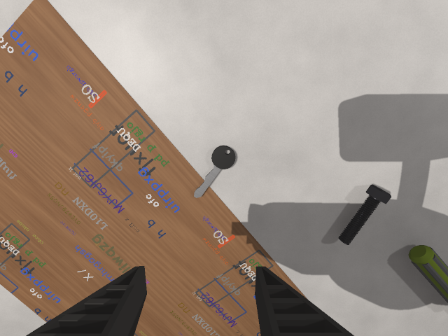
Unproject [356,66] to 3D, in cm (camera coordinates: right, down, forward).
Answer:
(9.4, -7.2, 18.3)

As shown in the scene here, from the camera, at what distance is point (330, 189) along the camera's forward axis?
20.8 cm

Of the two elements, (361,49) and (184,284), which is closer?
(361,49)

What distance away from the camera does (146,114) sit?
0.642 feet

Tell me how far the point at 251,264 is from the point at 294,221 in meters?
0.06

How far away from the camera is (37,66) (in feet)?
0.62

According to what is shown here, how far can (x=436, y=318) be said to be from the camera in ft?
0.79

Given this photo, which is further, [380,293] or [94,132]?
[380,293]

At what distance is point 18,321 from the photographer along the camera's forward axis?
0.842 ft

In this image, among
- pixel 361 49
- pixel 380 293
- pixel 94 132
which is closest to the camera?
pixel 361 49

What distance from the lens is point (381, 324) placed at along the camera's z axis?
0.802 ft

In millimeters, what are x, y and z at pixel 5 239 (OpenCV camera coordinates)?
(-196, 64, 230)

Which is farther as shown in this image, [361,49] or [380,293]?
[380,293]

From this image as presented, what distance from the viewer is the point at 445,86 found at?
185 millimetres

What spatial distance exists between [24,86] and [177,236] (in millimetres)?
166

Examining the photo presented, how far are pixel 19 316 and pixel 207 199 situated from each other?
22.9 cm

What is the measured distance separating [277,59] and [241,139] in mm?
62

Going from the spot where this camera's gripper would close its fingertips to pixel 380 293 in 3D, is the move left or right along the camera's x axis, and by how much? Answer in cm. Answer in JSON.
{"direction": "right", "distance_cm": 15.2}

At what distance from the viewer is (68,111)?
0.20 m

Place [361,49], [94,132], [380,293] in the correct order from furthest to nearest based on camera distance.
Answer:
1. [380,293]
2. [94,132]
3. [361,49]

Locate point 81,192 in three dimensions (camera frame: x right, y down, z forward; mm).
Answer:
(-120, 20, 215)

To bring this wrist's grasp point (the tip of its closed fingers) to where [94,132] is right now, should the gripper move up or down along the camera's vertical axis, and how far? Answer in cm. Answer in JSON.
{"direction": "up", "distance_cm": 7.3}

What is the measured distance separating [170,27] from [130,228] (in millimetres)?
163

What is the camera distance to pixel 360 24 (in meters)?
0.17

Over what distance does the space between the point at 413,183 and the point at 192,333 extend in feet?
0.80

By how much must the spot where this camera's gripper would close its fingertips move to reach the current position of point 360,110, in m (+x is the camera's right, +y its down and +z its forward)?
(0.111, -0.088, 0.088)

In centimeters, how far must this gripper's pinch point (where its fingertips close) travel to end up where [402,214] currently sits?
19.2
